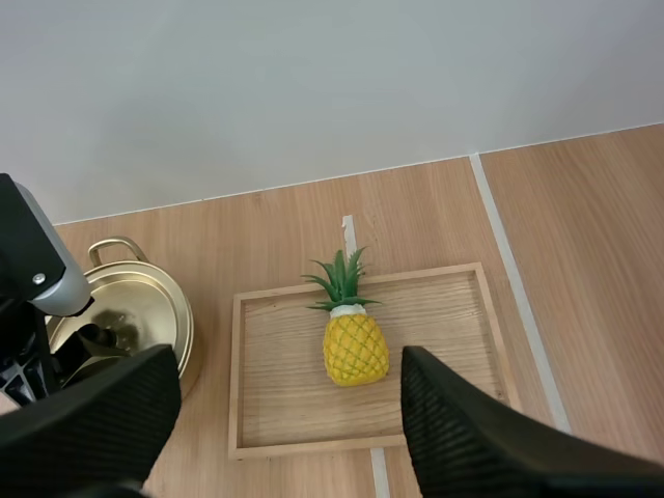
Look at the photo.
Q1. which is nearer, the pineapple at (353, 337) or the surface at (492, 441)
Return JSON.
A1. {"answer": "surface at (492, 441)"}

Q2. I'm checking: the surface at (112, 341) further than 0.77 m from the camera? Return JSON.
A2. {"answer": false}

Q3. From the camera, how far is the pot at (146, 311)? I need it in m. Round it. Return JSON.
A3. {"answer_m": 0.38}

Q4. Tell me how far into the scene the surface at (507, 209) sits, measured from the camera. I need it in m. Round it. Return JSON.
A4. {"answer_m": 0.45}

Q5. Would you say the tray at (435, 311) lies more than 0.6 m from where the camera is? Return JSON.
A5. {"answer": false}

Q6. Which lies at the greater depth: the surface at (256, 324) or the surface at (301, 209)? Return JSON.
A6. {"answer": "surface at (301, 209)"}

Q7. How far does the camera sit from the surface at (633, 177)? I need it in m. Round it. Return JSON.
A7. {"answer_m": 0.44}

